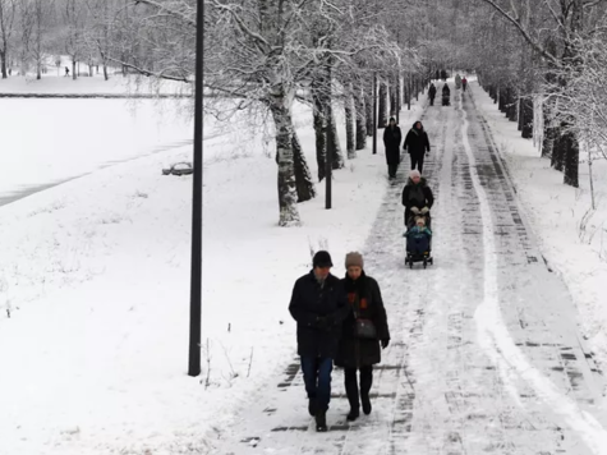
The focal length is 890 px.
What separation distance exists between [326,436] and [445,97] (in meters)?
57.7

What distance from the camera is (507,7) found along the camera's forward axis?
86.4ft

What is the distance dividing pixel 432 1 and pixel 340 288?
1077 inches

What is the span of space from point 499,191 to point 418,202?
30.3 ft

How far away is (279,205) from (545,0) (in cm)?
928

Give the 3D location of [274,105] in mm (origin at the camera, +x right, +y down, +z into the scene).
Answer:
(-639, -2660, 19390)

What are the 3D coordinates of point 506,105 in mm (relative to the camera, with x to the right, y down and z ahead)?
(13367, -8026, 57894)

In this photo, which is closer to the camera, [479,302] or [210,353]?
[210,353]

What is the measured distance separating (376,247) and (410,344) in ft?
20.2

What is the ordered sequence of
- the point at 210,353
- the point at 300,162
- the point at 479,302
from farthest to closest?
the point at 300,162 → the point at 479,302 → the point at 210,353

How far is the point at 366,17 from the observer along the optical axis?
21838 millimetres

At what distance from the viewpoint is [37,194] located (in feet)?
103

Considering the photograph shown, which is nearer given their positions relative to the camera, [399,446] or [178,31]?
[399,446]

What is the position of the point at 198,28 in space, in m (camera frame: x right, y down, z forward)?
(-1.23, -2.33, 10.47)

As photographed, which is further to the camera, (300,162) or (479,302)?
(300,162)

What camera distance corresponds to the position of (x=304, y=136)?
1893 inches

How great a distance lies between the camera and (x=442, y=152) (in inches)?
1335

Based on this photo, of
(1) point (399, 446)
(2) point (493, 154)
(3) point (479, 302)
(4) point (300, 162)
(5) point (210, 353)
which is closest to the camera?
(1) point (399, 446)

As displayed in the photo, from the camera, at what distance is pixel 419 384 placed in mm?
9971

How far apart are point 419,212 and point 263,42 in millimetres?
5847

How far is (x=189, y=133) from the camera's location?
63.9 metres

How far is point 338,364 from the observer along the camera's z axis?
27.9 feet

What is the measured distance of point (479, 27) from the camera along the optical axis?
29026mm
